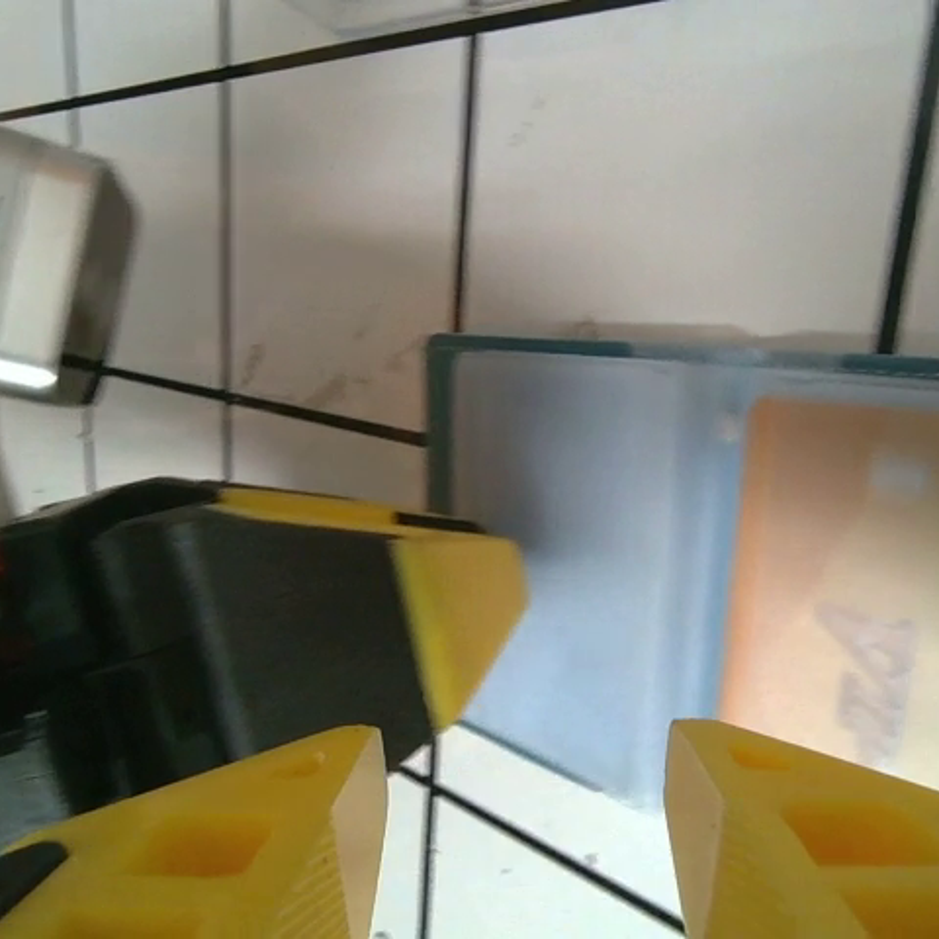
**In which direction and by how much should the end effector translate sideways to align with the tan credit card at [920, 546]? Measure in centimetres. Return JSON. Positive means right.**
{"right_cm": 6.6}

**Forward gap along the gripper's pointing direction between gripper tips and the tan credit card? Measure in centimetres. Return JSON.**
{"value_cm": 4.1}

